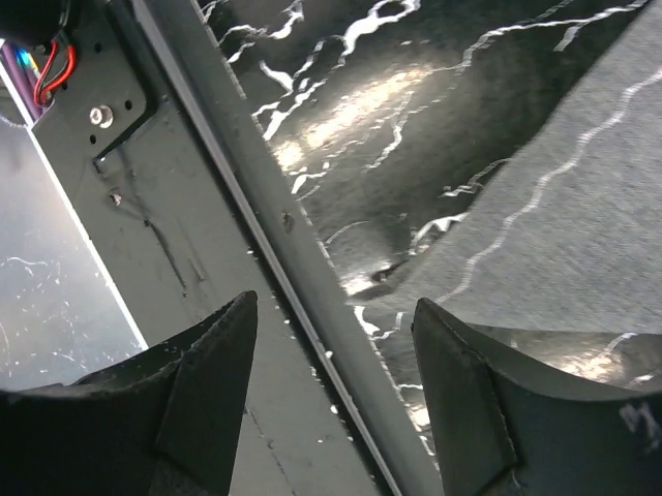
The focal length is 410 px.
depth to the spot at pixel (110,51) (inches):
10
the spot at pixel (296,199) ↔ the spot at pixel (474,115) distance (inches):
4
the spot at pixel (210,200) range from camera (inches):
10
less depth (the spot at pixel (296,199) vs the spot at pixel (448,481)):
spot at pixel (448,481)
the spot at pixel (270,285) depth value (inches):
10
the spot at pixel (206,247) or the spot at pixel (474,115) nearer camera:
spot at pixel (474,115)
